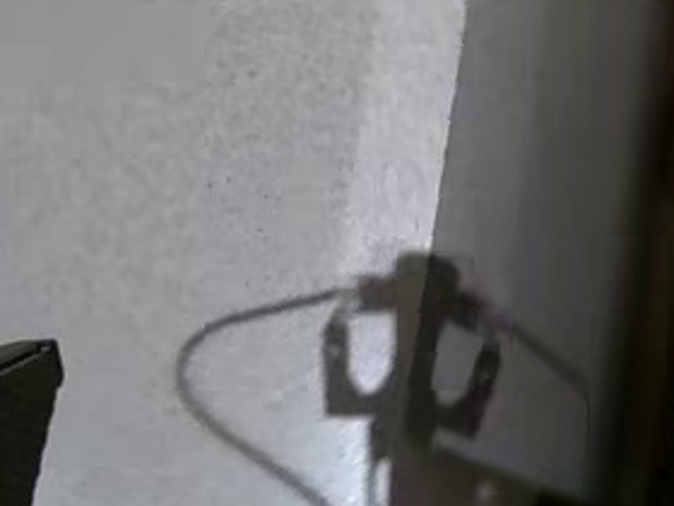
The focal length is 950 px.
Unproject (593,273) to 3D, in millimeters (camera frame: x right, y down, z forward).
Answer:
(81, 6, 293)

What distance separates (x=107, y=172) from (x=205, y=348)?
0.438ft

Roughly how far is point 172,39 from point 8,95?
0.383 feet

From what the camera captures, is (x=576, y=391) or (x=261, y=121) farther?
(x=261, y=121)

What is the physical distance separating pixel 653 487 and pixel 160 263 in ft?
1.414

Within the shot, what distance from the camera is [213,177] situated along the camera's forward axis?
2.016 ft

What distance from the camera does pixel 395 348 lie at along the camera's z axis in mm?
592

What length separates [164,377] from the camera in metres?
0.600

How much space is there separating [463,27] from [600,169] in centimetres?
33.2

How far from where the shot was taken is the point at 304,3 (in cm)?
62.5

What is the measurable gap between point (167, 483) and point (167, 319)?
0.341ft

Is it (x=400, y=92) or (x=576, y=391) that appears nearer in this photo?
(x=576, y=391)

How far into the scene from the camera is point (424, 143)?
607 millimetres

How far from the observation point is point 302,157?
0.613 metres

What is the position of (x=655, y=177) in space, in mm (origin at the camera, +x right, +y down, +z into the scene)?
(86, -21, 252)

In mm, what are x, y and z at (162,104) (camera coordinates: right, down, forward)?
(-114, -98, 624)

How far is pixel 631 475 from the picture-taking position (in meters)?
0.237

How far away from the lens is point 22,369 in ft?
0.315

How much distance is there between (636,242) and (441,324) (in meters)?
0.337

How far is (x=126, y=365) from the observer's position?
0.603 metres
